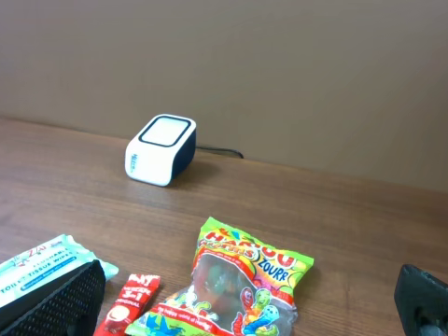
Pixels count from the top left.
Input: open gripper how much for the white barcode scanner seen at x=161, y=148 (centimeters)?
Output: 10.9cm
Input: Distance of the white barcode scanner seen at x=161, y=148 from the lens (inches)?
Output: 19.5in
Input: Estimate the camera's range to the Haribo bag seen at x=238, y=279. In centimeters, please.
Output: 29.5cm
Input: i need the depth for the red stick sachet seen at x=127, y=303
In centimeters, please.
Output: 28.2cm
